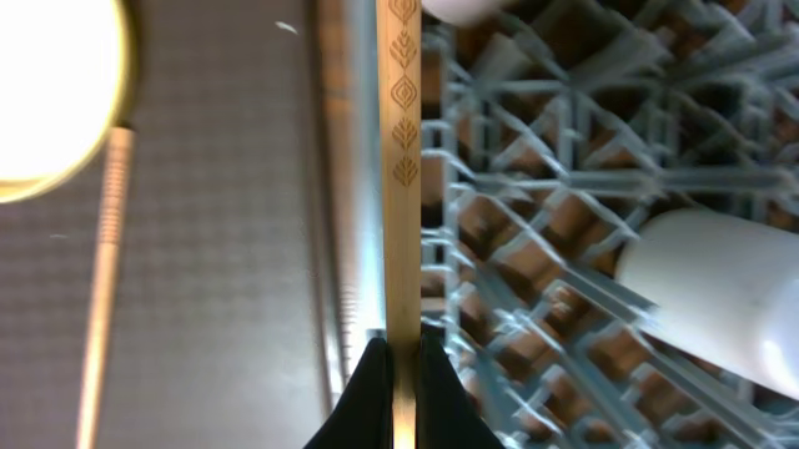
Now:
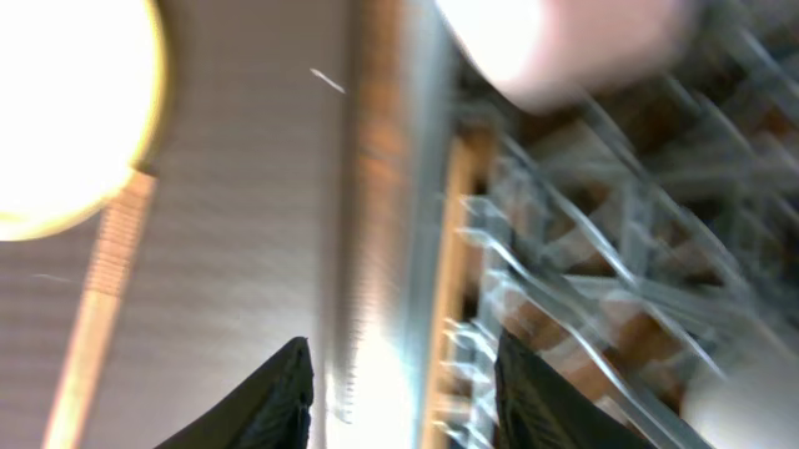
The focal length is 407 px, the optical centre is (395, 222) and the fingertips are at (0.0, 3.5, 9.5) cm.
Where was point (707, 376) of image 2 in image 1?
[633, 247]
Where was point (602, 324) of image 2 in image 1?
[548, 217]
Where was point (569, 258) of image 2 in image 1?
[517, 164]
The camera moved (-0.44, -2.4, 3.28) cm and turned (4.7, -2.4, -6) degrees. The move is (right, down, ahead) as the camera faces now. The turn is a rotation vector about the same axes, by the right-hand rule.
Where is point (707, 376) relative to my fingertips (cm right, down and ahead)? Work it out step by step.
Same point in image 1: (633, 247)
Lens distortion: small
Without the rotation = (633, 247) rotated by (-4.7, 2.4, 6) degrees = (653, 309)
Parallax in y = 309 - 376 = -67 px
Pixels from centre = 309 - 222 = 87 px
Depth = (focal length · move down - pixels from centre · move ahead) / parallax = (407 · (-2.4) - 87 · 3.28) / (-67) = (-976.8 - 285.36) / (-67) = -1262.16 / (-67) = 18.8 cm
Right of the camera ≈ 14.6 cm
Down from the camera ≈ 7.2 cm
Offset = (right, down, depth) - fingertips = (14.6, 7.2, 18.8) - (0.0, 3.5, 9.5) = (14.6, 3.7, 9.3) cm
Between the fingers? no
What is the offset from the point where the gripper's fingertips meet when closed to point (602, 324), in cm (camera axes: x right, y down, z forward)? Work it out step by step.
Same point in image 1: (548, 217)
Lens distortion: small
Without the rotation = (548, 217) rotated by (-4.7, 2.4, 6) degrees = (566, 268)
Parallax in y = 268 - 324 = -56 px
Pixels from centre = 268 - 222 = 46 px
Depth = (focal length · move down - pixels from centre · move ahead) / parallax = (407 · (-2.4) - 46 · 3.28) / (-56) = (-976.8 - 150.88) / (-56) = -1127.68 / (-56) = 20.1 cm
Right of the camera = (x - centre x) · depth / focal length = (602 - 395) · 20.1 / 407 = 10.2 cm
Down from the camera = (y - centre y) · depth / focal length = (324 - 222) · 20.1 / 407 = 5.0 cm
Offset = (right, down, depth) - fingertips = (10.2, 5.0, 20.1) - (0.0, 3.5, 9.5) = (10.2, 1.5, 10.6) cm
Between the fingers? no
